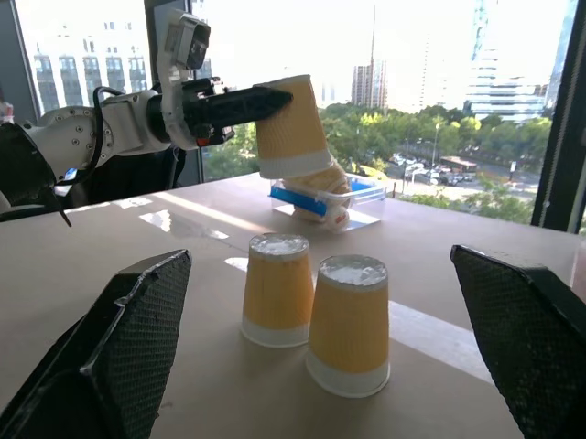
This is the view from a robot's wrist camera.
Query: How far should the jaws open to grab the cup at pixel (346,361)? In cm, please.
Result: Around 5.7 cm.
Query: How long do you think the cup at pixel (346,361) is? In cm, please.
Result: Around 10.2 cm.
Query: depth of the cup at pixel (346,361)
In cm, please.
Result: Around 26.0 cm.
